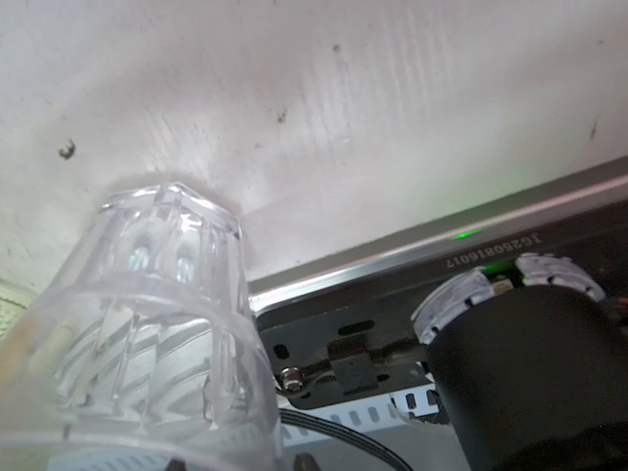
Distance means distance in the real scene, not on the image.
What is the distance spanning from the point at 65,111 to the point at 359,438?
21.8 centimetres

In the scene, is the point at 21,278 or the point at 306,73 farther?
the point at 21,278

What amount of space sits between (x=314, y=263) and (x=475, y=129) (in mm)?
70

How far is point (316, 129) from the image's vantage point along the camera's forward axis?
4.92 inches

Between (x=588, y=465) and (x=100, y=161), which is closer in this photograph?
(x=588, y=465)

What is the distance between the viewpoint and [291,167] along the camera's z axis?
131 millimetres

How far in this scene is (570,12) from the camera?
12.0 centimetres

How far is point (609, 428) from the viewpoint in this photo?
7.7cm

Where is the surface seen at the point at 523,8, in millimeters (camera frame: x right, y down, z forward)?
(53, -55, 117)

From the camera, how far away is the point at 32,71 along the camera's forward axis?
0.10 m

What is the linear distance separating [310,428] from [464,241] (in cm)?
12.8

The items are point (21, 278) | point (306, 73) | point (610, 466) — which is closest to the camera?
point (610, 466)

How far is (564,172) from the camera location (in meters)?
0.16

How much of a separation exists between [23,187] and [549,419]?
162 mm

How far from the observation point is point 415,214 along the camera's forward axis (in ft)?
0.49

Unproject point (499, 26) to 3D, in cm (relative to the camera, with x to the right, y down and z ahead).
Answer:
(4.8, -5.2, 11.9)

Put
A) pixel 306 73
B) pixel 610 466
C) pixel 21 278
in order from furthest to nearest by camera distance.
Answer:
pixel 21 278 → pixel 306 73 → pixel 610 466

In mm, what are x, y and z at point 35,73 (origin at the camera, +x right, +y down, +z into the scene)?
(-81, -45, 98)

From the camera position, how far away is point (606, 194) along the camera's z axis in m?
0.16

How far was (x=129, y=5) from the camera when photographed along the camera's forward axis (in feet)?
0.31

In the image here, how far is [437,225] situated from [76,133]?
127 millimetres

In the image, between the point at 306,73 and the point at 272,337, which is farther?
the point at 272,337

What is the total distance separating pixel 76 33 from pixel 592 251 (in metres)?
0.18
